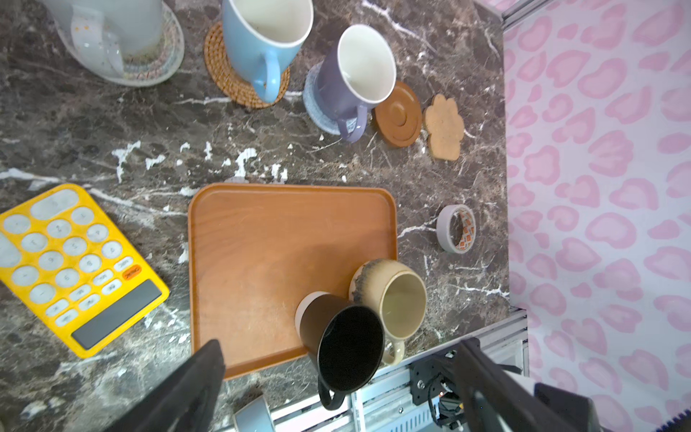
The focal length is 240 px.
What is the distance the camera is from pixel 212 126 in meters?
0.299

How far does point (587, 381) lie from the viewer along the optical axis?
544mm

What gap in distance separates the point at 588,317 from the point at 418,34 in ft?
2.239

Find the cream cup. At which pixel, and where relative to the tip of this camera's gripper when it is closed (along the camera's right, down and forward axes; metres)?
(400, 296), offset (0.096, 0.061, 0.266)

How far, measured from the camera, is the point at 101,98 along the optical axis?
0.251m

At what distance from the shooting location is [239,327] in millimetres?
306

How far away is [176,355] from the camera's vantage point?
278 mm

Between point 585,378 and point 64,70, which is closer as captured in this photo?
point 64,70

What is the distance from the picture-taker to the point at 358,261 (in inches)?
15.36

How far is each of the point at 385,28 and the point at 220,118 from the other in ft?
1.088

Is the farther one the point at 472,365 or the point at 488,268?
the point at 488,268

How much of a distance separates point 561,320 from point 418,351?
411 millimetres

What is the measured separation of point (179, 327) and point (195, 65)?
291 mm

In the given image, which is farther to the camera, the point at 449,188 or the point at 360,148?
the point at 449,188

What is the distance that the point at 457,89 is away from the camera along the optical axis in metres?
0.523

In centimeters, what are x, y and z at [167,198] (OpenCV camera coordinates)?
(-19.3, -1.9, 27.6)

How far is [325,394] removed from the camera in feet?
0.936

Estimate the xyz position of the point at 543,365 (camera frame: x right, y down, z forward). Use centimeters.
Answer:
(52.9, 35.6, 61.4)
